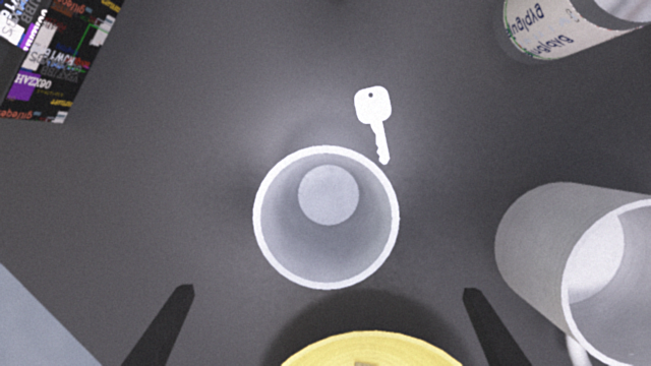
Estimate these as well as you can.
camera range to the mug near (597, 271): 251 millimeters
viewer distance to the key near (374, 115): 245 millimeters
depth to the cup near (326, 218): 252 millimeters
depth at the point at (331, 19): 242 millimeters
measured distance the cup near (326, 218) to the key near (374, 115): 76 millimeters
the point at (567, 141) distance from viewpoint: 247 millimeters
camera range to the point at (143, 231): 260 millimeters
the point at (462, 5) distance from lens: 239 millimeters
